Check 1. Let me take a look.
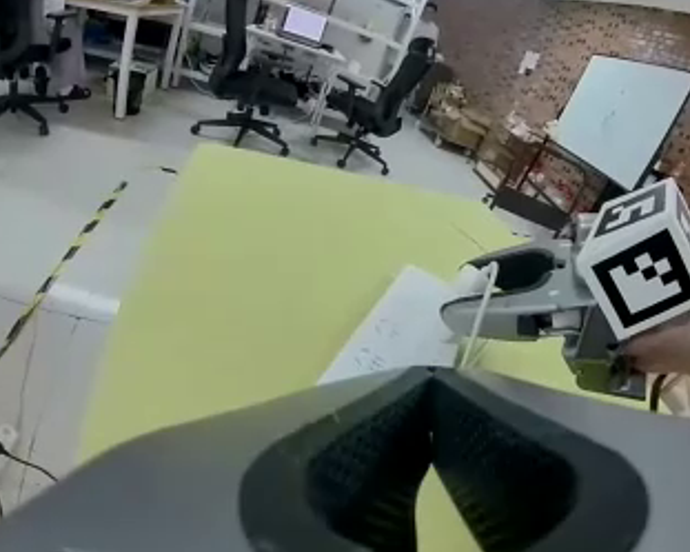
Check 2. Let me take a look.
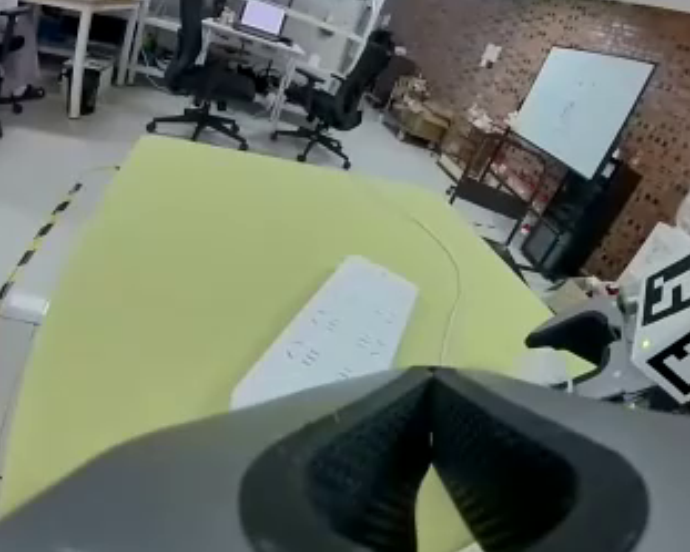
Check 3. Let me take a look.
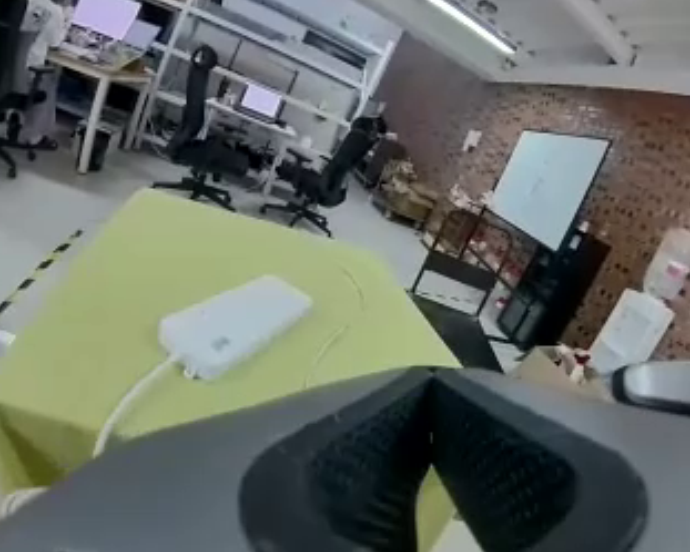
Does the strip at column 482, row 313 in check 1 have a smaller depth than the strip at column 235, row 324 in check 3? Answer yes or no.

yes

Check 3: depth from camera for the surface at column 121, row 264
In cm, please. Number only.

48

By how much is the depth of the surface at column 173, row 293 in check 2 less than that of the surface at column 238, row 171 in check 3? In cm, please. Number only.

212

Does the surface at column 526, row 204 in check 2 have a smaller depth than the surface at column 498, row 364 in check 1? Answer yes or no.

no

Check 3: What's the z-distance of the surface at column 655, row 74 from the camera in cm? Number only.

177

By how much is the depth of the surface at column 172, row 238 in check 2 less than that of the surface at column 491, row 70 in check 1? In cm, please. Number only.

355

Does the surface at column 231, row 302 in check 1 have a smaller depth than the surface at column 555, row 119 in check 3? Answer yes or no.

yes

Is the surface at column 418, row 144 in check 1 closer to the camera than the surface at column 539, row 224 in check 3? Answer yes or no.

no

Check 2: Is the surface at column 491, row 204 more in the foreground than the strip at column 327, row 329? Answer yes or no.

no

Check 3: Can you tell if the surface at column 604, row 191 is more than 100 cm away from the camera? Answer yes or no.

yes

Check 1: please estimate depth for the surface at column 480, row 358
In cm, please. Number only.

35

